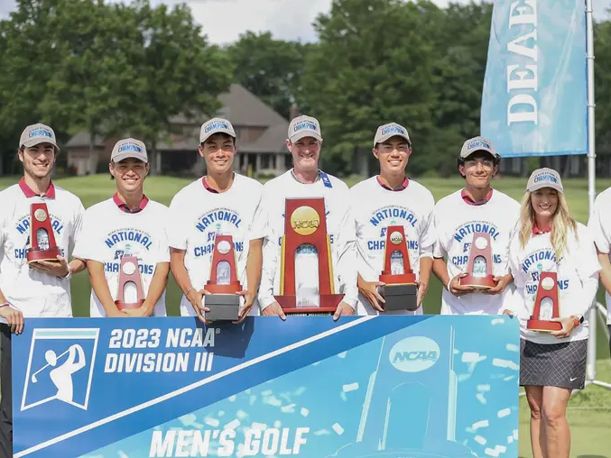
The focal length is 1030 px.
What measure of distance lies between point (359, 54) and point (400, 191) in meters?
69.4

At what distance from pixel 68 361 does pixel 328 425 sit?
138cm

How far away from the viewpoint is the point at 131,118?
225ft

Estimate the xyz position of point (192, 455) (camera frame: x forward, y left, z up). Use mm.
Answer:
(5312, 579, -1167)

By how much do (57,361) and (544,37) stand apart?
17.5 feet

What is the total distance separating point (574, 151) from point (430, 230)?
10.5 ft

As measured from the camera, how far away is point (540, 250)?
5.41 m

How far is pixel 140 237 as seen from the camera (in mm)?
5612

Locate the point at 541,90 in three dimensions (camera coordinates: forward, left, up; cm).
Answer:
(874, -201, 118)

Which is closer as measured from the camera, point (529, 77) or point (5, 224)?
point (5, 224)

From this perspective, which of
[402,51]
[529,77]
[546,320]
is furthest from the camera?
[402,51]

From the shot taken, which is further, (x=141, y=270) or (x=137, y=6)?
(x=137, y=6)

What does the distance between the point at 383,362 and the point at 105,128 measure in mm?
67997

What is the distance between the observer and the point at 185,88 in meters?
69.6

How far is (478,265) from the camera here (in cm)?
570

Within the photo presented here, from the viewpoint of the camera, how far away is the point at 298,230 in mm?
5678

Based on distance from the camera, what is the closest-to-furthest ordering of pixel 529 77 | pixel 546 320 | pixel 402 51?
1. pixel 546 320
2. pixel 529 77
3. pixel 402 51

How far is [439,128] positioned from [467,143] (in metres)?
72.7

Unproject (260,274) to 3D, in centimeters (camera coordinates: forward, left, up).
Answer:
(568, 25, -25)

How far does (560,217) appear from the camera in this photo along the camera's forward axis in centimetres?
540

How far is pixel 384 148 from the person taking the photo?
235 inches

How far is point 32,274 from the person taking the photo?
5551 millimetres

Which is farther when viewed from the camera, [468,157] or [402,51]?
[402,51]
